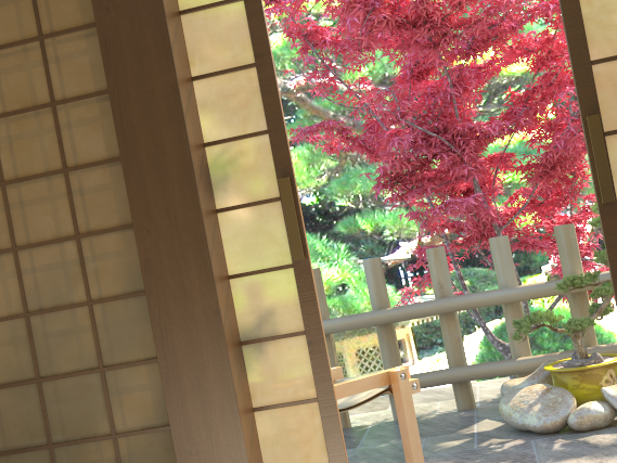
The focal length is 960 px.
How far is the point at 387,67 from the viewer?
960 cm

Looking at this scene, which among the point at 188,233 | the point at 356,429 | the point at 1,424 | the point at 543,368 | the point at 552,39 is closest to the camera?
the point at 188,233

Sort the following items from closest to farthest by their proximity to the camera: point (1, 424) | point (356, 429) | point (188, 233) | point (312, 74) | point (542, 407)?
1. point (188, 233)
2. point (1, 424)
3. point (542, 407)
4. point (356, 429)
5. point (312, 74)

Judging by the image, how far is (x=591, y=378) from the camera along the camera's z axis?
5.09m

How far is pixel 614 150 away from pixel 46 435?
2.30 metres

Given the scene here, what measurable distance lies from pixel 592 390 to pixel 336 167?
4.88m

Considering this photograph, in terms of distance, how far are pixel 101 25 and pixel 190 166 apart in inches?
23.7

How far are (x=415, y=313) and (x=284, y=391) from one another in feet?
8.17

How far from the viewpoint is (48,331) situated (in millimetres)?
3573

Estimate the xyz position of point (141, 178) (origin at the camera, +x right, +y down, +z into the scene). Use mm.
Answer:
(-592, -188, 3411)

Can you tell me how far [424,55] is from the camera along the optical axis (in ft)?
21.7

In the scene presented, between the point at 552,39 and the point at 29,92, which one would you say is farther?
the point at 552,39

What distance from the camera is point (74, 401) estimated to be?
356 centimetres

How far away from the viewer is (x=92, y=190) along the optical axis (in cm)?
354

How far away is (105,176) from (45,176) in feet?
0.77

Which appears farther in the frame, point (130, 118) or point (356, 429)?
point (356, 429)

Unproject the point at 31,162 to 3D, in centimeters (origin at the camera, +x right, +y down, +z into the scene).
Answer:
(-103, -26, 358)

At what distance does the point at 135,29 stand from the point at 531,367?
3.44 meters

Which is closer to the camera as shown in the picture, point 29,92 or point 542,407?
point 29,92

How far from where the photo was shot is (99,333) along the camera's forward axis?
3.54 meters

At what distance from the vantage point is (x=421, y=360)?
9.52 meters

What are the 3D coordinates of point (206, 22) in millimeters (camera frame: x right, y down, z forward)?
(-378, -774, 3580)

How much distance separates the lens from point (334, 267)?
31.3 feet
